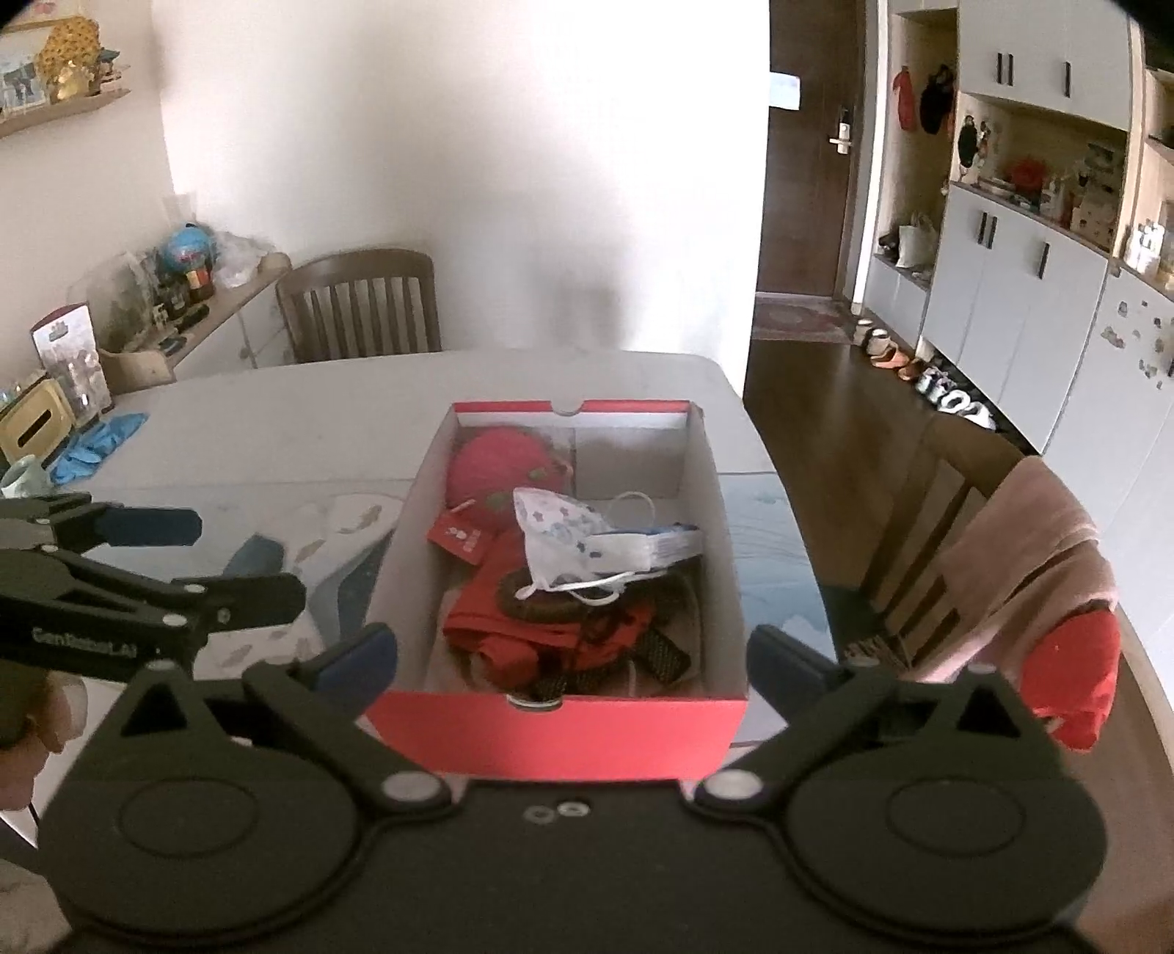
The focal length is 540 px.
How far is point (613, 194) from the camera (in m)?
1.180
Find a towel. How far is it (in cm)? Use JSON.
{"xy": [1025, 568], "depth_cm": 45.3}
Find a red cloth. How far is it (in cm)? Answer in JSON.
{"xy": [515, 647], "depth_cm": 32.3}
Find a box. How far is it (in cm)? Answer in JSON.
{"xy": [650, 448], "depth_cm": 49.0}
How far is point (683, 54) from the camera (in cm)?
92.0
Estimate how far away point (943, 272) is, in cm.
185.0
